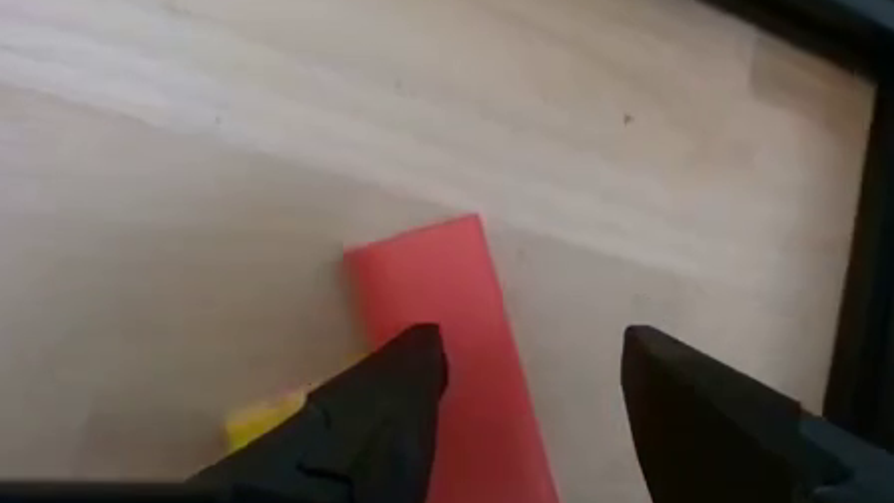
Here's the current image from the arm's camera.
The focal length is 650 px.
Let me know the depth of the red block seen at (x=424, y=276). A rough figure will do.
About 10 cm.
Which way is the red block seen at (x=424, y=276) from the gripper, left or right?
Left.
